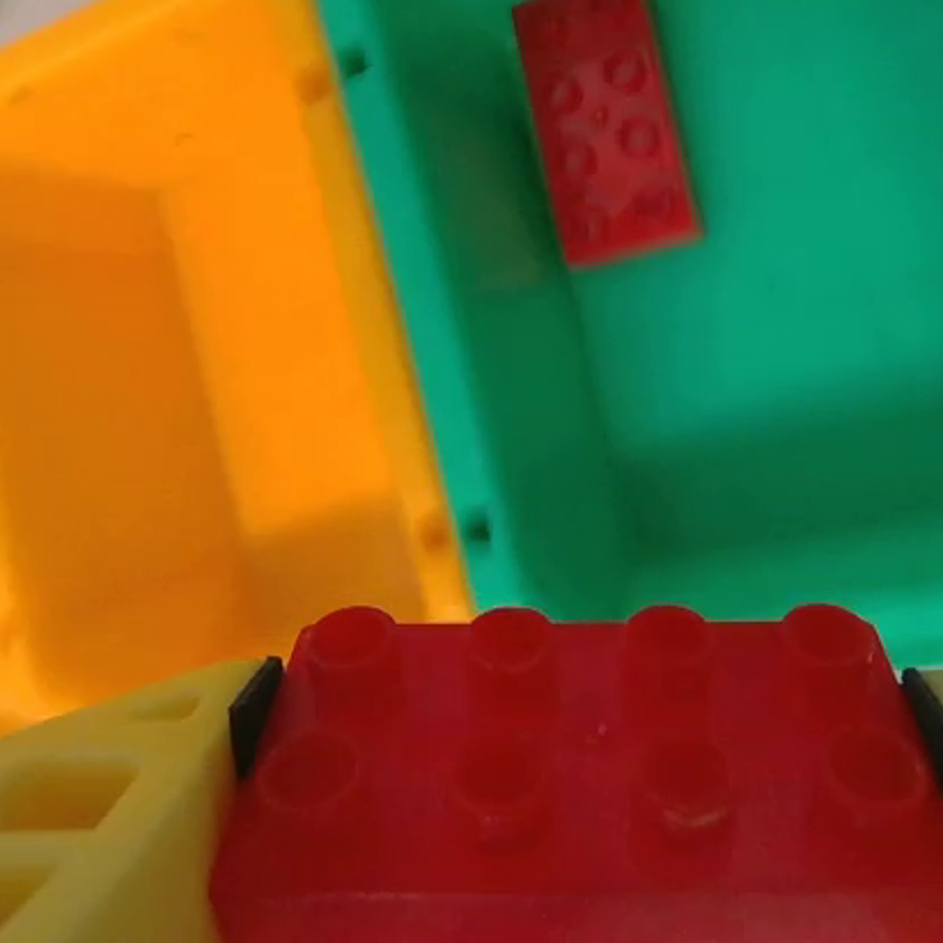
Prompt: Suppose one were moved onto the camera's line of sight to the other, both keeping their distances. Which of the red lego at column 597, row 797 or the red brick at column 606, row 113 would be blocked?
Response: The red brick.

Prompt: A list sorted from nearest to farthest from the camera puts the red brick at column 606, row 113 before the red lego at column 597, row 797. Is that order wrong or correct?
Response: Wrong.

